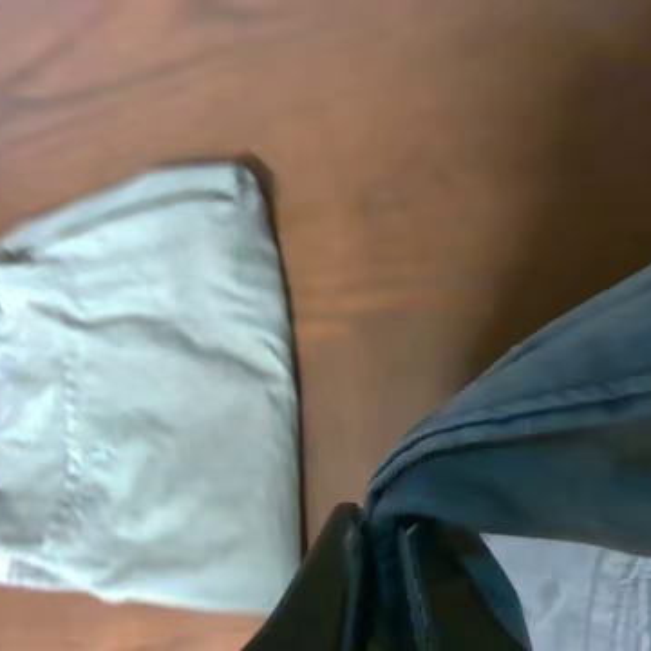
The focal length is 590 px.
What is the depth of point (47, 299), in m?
0.411
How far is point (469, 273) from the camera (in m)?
0.340
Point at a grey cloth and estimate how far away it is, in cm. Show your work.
Position in the image: (114, 489)
Opposite edges: (105, 597), (114, 187)
Size in pixels = sqrt((114 - 105)^2 + (597 - 187)^2) = 410 px
Real size: about 27.2 cm
Distance = focal length * real size / size in pixels = 590 * 27.2 / 410 = 39.1 cm
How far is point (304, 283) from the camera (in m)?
0.376
